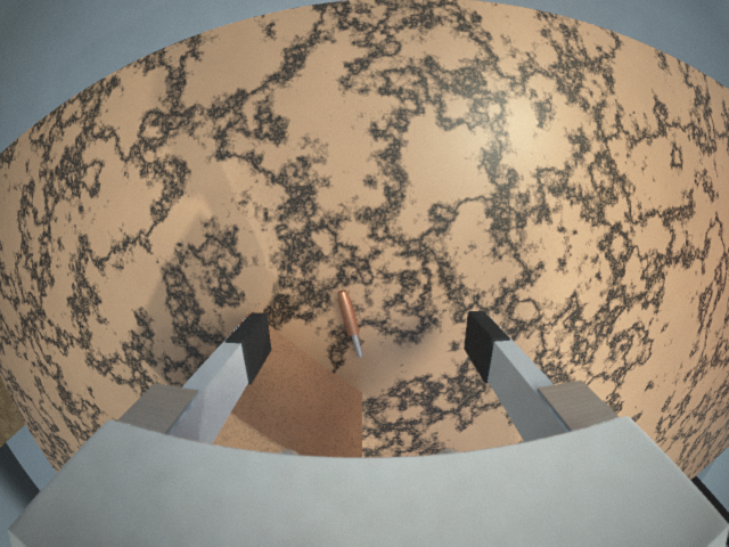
What depth would a depth sensor at the camera report for the plug near (350, 319)?
Answer: 19.2cm
what depth is the spot at pixel (507, 313) at
Answer: 20.1cm
what depth is the spot at pixel (513, 30) at
Answer: 15.1cm
Could you estimate how far the spot at pixel (270, 327) is from the camera?
Answer: 19.8cm
camera to the spot at pixel (23, 202) distance pls
Answer: 17.2cm
how far away is the spot at pixel (541, 130) from the camera in this shot
Answer: 16.9cm
Which is the closer of the two, the spot at pixel (655, 347) or the spot at pixel (350, 226)?
Answer: the spot at pixel (350, 226)
